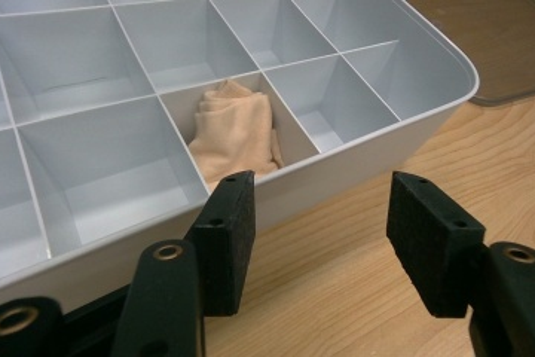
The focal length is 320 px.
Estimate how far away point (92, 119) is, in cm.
15.5
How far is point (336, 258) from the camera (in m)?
0.199
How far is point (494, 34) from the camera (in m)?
0.403
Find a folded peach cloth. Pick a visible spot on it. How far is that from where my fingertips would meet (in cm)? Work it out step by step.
Where the fingertips would meet: at (320, 197), depth ≈ 11.2 cm
Folded peach cloth: at (232, 134), depth ≈ 17.2 cm
Forward = object depth - fingertip depth = 17.2 - 11.2 = 6.0 cm
Right of the fingertips ≈ -4.1 cm
Down from the fingertips ≈ -3.0 cm
Straight-line distance = √(forward² + right² + down²) = √(6.0² + (-4.1)² + (-3.0)²) = 7.9 cm
